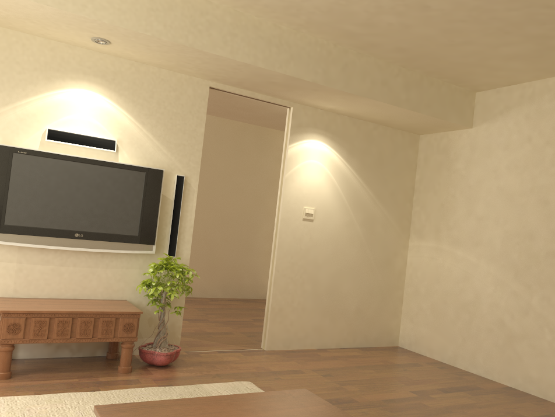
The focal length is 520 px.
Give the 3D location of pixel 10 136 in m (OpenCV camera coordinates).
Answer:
(-2.11, -0.57, 4.13)

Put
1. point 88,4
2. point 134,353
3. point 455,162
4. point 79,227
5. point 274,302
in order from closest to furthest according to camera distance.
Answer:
point 88,4 < point 79,227 < point 134,353 < point 274,302 < point 455,162

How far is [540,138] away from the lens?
4.97 metres

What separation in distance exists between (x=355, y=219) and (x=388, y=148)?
96 centimetres

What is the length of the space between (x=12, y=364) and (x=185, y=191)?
1995 mm

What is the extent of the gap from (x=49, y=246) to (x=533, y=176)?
444cm

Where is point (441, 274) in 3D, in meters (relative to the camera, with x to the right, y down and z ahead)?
(1.86, 0.75, 5.84)

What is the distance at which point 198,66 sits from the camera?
453cm

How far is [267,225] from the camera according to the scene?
9.04 m

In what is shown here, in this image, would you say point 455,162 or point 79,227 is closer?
point 79,227

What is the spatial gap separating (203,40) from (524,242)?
3.53 meters

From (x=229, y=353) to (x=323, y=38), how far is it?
10.2 ft

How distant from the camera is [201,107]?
493 centimetres

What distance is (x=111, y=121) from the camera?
4.52 m

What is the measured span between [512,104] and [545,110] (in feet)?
1.25

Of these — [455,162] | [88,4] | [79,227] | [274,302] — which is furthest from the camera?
[455,162]

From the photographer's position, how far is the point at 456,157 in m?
5.84

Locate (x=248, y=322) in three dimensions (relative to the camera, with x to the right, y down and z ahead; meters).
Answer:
(-0.39, 1.49, 6.79)

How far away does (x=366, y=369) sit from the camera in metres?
5.01

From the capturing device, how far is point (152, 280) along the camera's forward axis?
445 centimetres

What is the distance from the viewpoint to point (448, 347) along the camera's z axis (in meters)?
5.63
